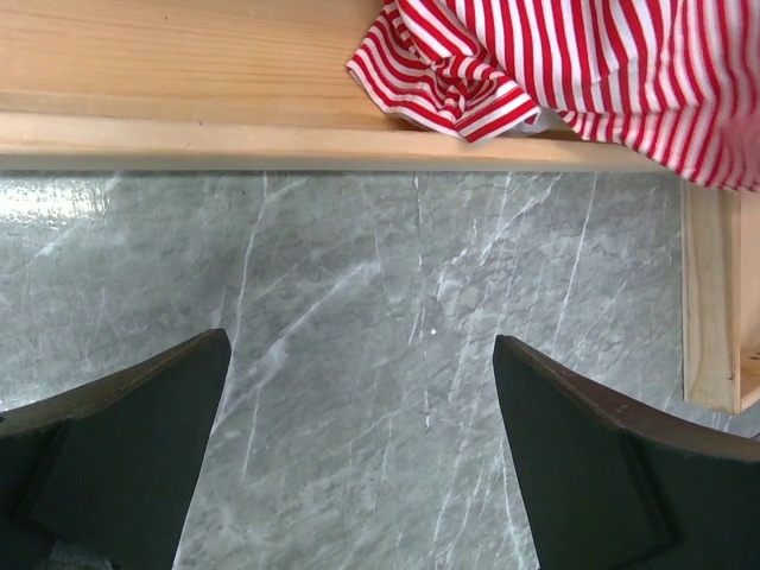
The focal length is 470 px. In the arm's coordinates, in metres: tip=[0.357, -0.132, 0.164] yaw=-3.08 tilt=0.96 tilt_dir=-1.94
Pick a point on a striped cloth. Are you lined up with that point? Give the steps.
Striped cloth: at (656, 77)
Spot straight below the gripper: (241, 307)
Offset right in the image ≈ 0.160 m
Offset up in the image ≈ 0.118 m
Image right, in the arm's axes = (cos(yaw), sin(yaw)) = (cos(-3.08), sin(-3.08)) = (-0.998, -0.062)
Image up, in the arm's axes = (-sin(yaw), cos(yaw)) = (0.062, -0.998)
Move = offset right · image right + offset up · image up = 0.160 · (-0.998, -0.062) + 0.118 · (0.062, -0.998) = (-0.152, -0.128) m
New position = tip + move = (0.357, -0.132) + (-0.152, -0.128) = (0.205, -0.260) m
Length of the move = √((-0.152)² + (-0.128)²) = 0.199 m
Lined up (within 0.02 m)? 0.199 ≥ 0.02, so no
